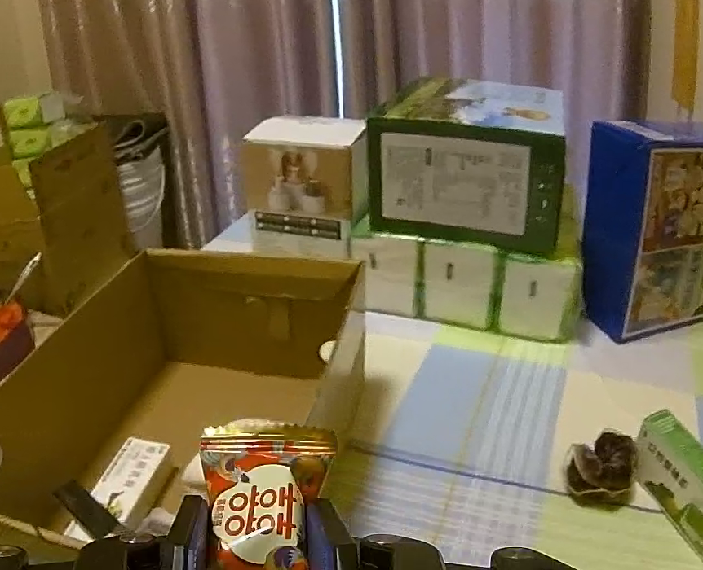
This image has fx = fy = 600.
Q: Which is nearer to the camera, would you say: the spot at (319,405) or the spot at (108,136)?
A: The spot at (319,405).
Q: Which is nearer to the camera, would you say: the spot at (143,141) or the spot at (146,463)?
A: The spot at (146,463).
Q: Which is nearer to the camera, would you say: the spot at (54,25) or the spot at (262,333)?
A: The spot at (262,333).
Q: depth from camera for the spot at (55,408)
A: 42.5 cm.
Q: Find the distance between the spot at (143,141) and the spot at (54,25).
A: 65.2 cm.
